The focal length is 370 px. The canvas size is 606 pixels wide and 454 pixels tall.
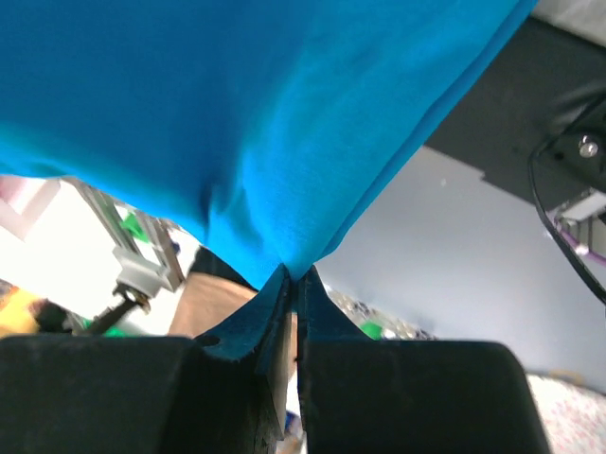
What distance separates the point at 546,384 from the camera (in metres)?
0.596

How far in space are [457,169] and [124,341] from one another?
32.3 cm

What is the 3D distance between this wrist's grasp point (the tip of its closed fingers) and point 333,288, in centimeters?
50.7

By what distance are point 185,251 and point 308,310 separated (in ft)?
2.947

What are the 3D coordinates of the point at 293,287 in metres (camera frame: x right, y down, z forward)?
(-0.006, 0.020, 0.123)

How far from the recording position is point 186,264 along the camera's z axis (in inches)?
39.45

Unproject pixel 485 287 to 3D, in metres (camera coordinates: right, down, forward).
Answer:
(0.216, 0.076, 0.456)

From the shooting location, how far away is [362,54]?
168 mm

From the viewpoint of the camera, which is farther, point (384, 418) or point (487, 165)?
point (487, 165)

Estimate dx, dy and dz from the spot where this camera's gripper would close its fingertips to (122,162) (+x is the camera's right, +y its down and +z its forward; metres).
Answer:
(-0.073, -0.045, 0.005)

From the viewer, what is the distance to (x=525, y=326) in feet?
1.630

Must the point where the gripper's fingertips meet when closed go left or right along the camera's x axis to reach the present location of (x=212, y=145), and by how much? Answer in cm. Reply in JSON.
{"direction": "left", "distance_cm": 4.1}

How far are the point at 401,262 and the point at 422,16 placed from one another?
0.356m

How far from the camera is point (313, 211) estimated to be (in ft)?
0.454

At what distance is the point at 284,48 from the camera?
0.174m

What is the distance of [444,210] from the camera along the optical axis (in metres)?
0.367

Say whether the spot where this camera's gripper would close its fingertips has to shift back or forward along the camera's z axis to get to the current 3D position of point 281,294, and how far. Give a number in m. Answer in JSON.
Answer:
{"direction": "back", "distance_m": 0.041}

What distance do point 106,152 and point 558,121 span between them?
0.273 meters

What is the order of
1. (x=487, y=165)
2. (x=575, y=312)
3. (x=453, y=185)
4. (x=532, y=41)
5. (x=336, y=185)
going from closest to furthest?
(x=336, y=185), (x=532, y=41), (x=487, y=165), (x=453, y=185), (x=575, y=312)

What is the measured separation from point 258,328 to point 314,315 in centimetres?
1.5

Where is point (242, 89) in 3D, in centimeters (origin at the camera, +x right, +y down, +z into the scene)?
(-3.2, -6.4, 17.5)

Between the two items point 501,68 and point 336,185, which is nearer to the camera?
point 336,185

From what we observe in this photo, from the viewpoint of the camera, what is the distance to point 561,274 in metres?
0.380

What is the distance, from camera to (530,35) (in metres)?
0.215

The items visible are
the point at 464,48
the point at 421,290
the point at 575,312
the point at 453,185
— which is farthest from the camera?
the point at 421,290

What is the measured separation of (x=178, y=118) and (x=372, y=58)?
0.092 meters

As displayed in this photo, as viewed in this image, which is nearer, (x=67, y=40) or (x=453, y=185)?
(x=67, y=40)
